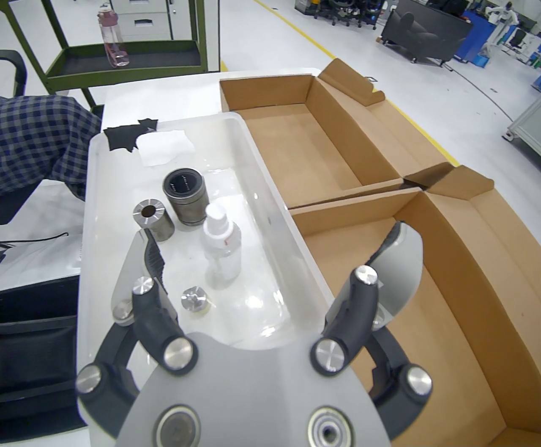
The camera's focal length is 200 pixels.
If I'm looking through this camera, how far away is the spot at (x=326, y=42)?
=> Maybe 262 cm.
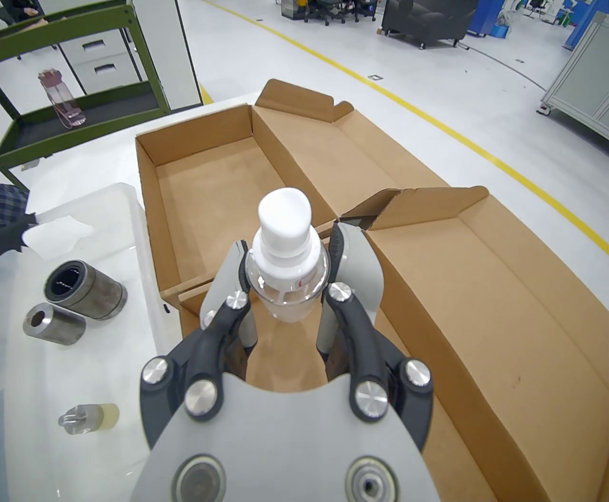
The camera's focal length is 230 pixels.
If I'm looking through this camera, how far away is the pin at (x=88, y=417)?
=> Maybe 19 cm.
